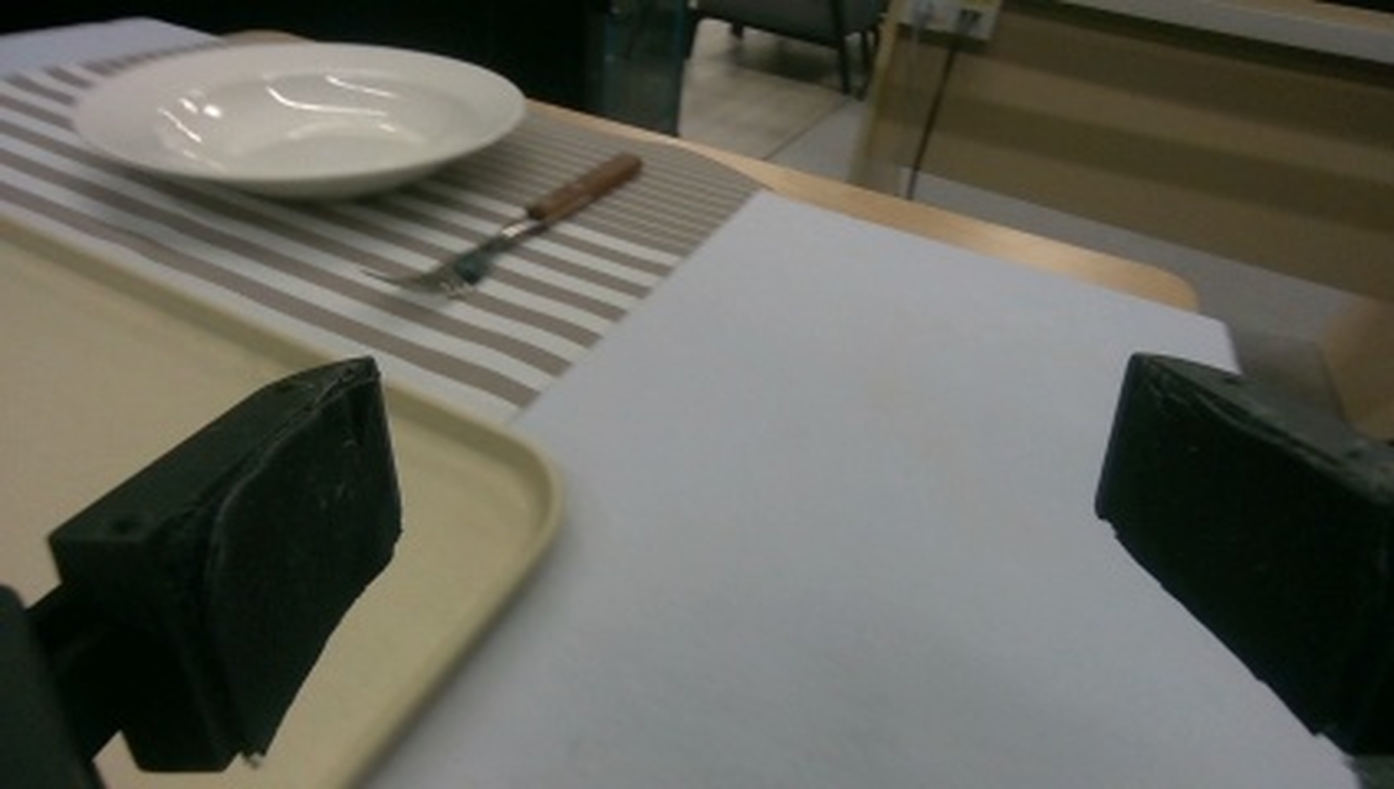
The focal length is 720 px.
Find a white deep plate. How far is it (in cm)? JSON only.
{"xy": [300, 110], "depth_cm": 42.8}
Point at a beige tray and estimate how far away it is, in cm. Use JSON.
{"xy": [166, 429], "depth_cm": 22.9}
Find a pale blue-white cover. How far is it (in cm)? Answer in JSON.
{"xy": [853, 494], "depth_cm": 24.3}
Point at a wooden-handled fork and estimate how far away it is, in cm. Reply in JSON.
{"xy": [524, 218], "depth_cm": 36.6}
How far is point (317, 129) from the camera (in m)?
0.42
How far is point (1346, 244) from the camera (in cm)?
125.5
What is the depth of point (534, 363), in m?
0.28
